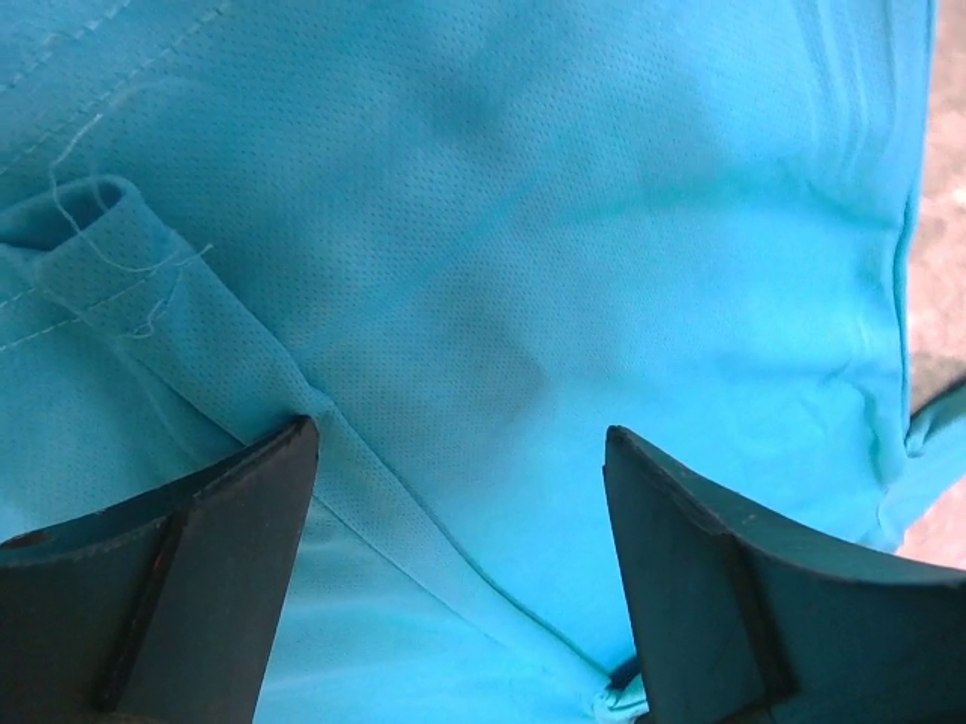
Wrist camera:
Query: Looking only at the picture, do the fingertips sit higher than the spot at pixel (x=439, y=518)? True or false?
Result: true
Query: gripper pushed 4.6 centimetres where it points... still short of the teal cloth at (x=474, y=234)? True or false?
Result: false
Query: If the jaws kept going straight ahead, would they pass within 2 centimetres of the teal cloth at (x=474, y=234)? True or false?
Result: false
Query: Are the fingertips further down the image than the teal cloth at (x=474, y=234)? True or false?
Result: true
